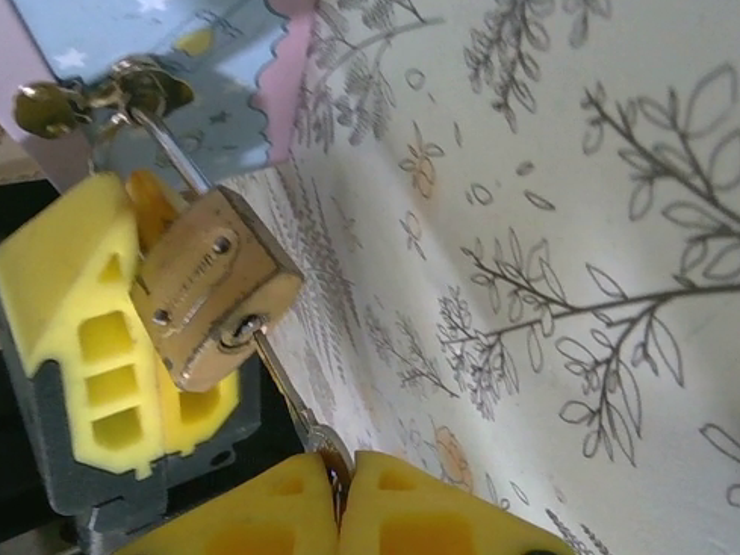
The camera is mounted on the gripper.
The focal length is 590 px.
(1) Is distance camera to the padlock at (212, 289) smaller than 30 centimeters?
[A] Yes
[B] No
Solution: A
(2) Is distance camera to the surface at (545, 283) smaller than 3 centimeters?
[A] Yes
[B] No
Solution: B
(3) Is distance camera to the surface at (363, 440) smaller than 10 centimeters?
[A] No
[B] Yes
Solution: A
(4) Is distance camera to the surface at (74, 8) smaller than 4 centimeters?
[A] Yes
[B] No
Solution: B
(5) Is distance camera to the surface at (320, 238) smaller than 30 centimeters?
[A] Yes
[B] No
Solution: A
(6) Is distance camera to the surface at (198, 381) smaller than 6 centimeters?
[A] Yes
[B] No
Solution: B
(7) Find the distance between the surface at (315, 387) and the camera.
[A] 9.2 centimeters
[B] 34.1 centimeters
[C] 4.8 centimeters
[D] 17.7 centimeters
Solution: B
